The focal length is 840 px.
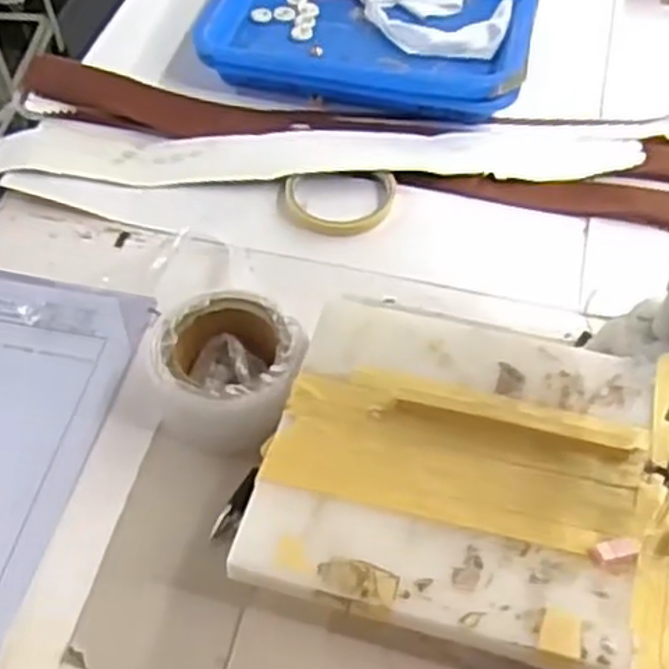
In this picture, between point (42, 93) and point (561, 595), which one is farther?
point (42, 93)

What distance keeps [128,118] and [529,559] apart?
0.499m

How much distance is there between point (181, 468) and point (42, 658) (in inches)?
5.59

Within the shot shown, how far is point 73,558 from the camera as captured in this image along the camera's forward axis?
485 millimetres

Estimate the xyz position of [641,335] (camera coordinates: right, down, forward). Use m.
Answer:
(0.187, 0.003, 0.538)

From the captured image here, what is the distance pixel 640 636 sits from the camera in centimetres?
40.7

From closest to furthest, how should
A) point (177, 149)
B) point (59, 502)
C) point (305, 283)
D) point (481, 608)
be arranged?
point (481, 608) < point (59, 502) < point (305, 283) < point (177, 149)

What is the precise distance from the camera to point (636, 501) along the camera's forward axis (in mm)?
456

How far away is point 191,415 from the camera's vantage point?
522 mm

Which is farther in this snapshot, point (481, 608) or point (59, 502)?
point (59, 502)

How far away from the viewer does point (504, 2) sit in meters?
0.813

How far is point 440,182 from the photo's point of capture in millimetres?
704

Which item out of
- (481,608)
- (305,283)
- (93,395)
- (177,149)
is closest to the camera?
(481,608)

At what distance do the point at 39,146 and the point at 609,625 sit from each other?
0.562 m

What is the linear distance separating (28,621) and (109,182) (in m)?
0.369

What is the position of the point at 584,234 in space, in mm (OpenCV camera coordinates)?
(189, -73, 676)

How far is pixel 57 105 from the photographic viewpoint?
72.3 cm

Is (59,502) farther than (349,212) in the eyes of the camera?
No

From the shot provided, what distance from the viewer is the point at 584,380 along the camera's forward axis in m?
0.510

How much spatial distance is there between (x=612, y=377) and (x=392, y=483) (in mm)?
152

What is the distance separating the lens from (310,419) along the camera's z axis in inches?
18.93

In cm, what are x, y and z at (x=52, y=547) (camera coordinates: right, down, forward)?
(-17.2, 12.9, 49.0)

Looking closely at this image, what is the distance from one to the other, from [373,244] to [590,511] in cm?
29.2
